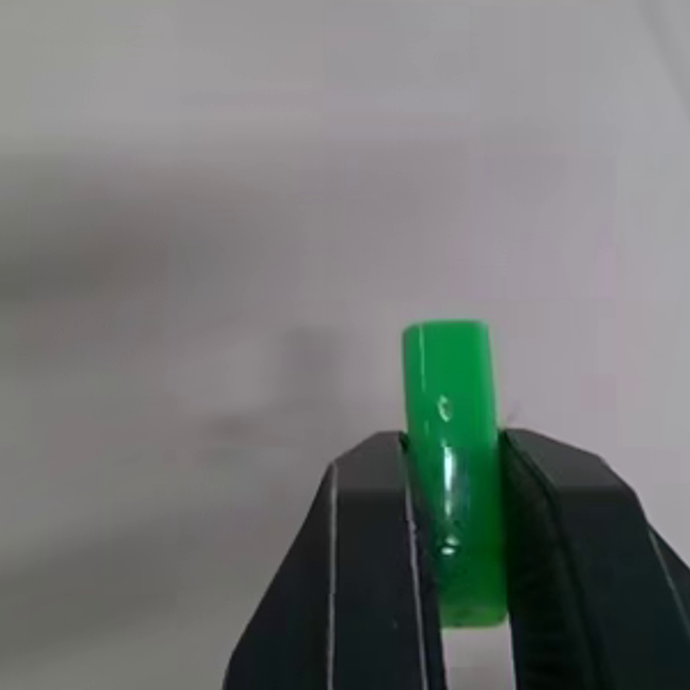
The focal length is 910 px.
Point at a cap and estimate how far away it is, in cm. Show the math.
Pixel: (455, 413)
Edge pixels: (446, 319), (464, 626)
Span in the image = sqrt((464 - 446)**2 + (626 - 319)**2) = 308 px
True span ~ 3.3 cm
Distance from the camera = focal length * true span / span in the image = 910 * 3.3 / 308 = 9.8 cm
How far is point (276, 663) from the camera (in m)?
0.065
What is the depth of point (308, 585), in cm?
7.0
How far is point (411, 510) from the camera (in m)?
0.077
